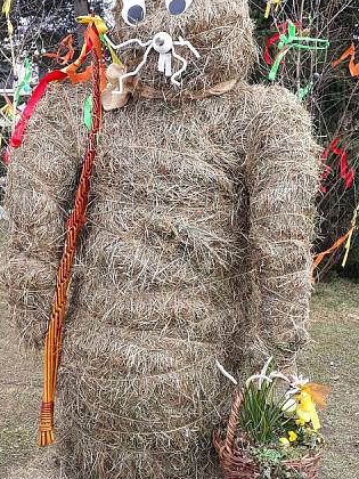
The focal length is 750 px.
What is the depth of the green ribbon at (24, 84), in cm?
471.5
